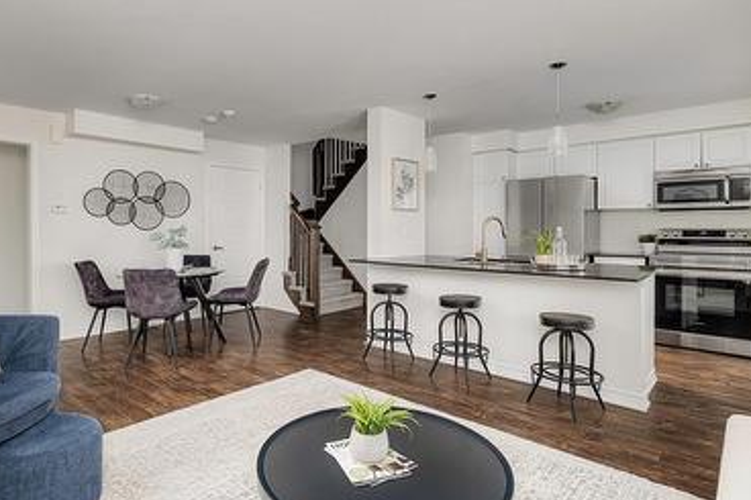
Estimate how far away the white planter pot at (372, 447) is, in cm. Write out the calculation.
Opposite edges: (347, 447), (390, 447)
Actual size ≈ 15.2 cm
Size in pixels = 390 − 347 = 43 px
Focal length ≈ 440 px
Distance = focal length × actual size / size in pixels = 440 × 15.2 / 43 = 155.5 cm
